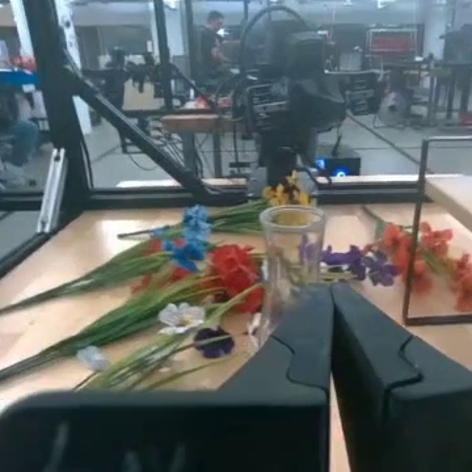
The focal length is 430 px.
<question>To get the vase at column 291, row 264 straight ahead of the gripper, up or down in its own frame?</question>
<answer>down</answer>
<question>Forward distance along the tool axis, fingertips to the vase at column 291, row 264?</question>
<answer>160 millimetres</answer>
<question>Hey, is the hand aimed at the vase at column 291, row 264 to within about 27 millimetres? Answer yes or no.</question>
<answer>no</answer>
